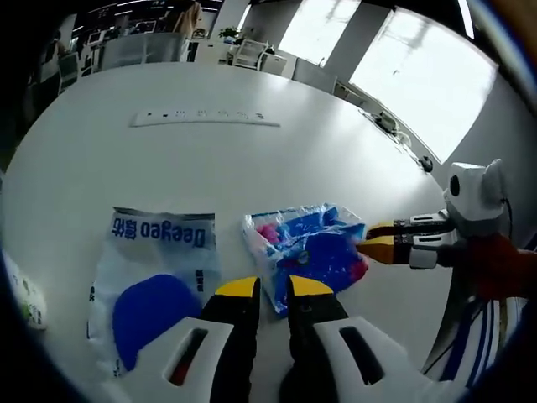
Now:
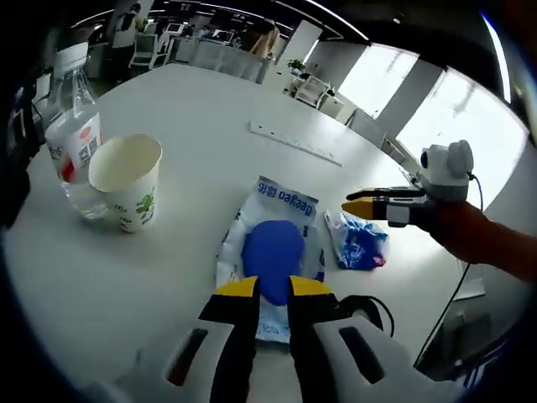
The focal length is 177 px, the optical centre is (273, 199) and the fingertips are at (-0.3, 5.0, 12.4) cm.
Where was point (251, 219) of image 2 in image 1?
[112, 289]
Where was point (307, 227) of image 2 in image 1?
[201, 274]
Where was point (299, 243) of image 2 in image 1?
[192, 304]
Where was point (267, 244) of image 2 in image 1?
[140, 320]
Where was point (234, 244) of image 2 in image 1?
[102, 335]
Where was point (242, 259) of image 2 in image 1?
[117, 347]
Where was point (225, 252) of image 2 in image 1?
[97, 347]
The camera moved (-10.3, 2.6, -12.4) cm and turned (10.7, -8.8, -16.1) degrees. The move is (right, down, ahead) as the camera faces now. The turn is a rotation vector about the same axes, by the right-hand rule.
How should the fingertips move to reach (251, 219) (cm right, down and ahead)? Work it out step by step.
In image 1: (112, 289)
Lens distortion: too large to triangulate
Depth by eye ~ 21.3 cm
Right of the camera = (x - centre x) * depth / focal length = (251 - 273) * 21.3 / 177 = -2.6 cm
Down from the camera = (y - centre y) * depth / focal length = (219 - 199) * 21.3 / 177 = 2.4 cm
Offset = (right, down, depth) - fingertips = (-2.6, 2.4, 21.3) - (-0.3, 5.0, 12.4) = (-2.3, -2.6, 8.9) cm
Between the fingers? no
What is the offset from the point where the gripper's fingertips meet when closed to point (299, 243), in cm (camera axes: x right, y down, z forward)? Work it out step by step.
In image 1: (192, 304)
Lens distortion: too large to triangulate
Depth by eye ~ 22.1 cm
Right of the camera = (x - centre x) * depth / focal length = (299 - 273) * 22.1 / 177 = 3.2 cm
Down from the camera = (y - centre y) * depth / focal length = (243 - 199) * 22.1 / 177 = 5.5 cm
Offset = (right, down, depth) - fingertips = (3.2, 5.5, 22.1) - (-0.3, 5.0, 12.4) = (3.5, 0.5, 9.7) cm
Between the fingers? no
